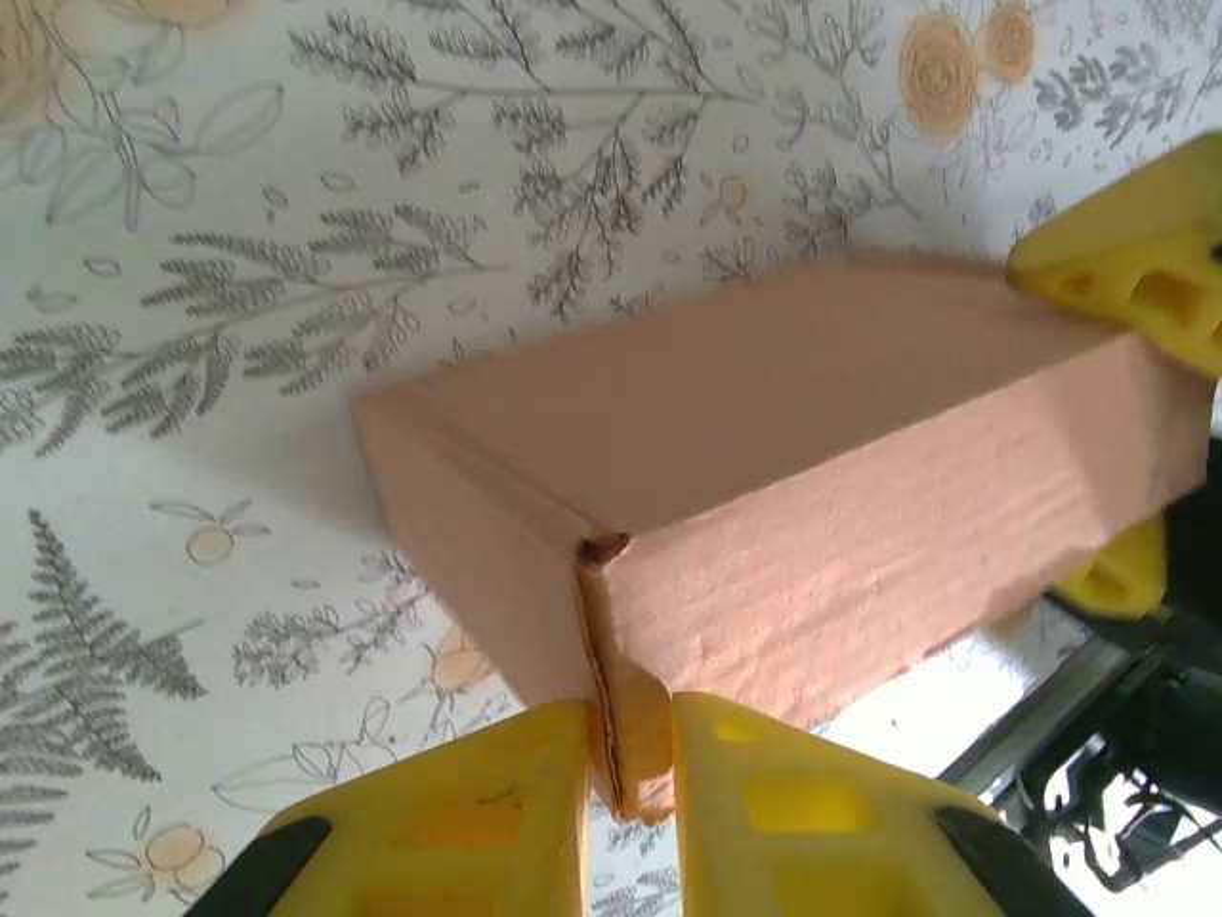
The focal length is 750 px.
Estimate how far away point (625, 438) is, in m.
0.117
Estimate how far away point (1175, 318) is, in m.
0.132
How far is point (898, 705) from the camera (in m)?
0.280
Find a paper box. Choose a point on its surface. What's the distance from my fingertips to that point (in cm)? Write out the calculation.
Where the fingertips would meet: pixel (631, 732), depth ≈ 9.4 cm
Paper box: pixel (757, 491), depth ≈ 9.5 cm
Ahead = object depth - fingertip depth = 9.5 - 9.4 = 0.1 cm
Right of the fingertips ≈ 1.6 cm
Down from the fingertips ≈ -3.0 cm
Total distance = sqrt(ahead^2 + right^2 + down^2) = sqrt(0.1^2 + 1.6^2 + (-3.0)^2) = 3.4 cm
